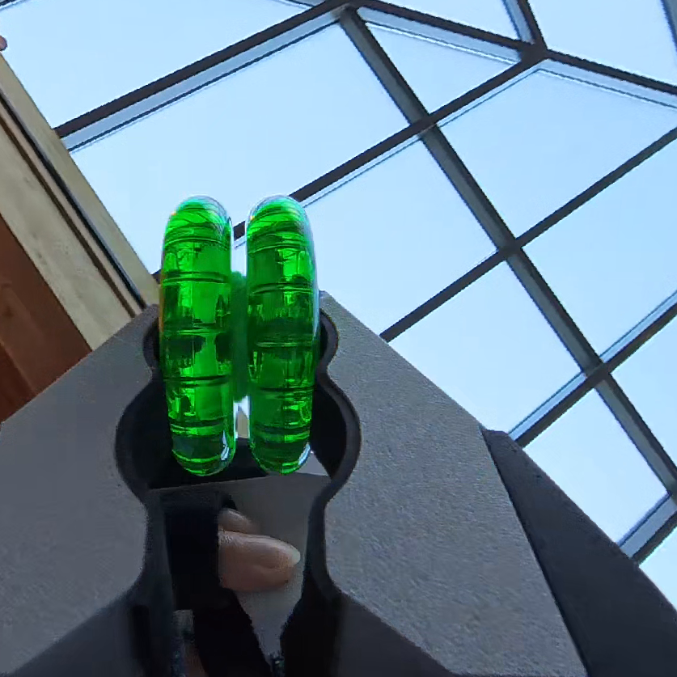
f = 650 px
**How far is pixel (31,184) from where the picture was taken?**
2.1 metres.

**So which is further, pixel (662,243) or pixel (282,624)?**
Pixel (662,243).

**Looking at this photo, what's the depth of pixel (20,63)?**
3.1 metres.

**Between pixel (20,63) and pixel (31,184), what's the distance?**
1.4 metres.

**What's the distance between pixel (505,302) and pixel (282,624)?**
3.8 metres.

**Tell me how far into the scene pixel (589,361) sits, measured from the camera.**
3.9 metres.

**What is the depth value of pixel (505,302)?**
3.8 metres.

**In three-dimensional space, how far apart are pixel (497,306) and pixel (662,243)?**
1.3 metres.

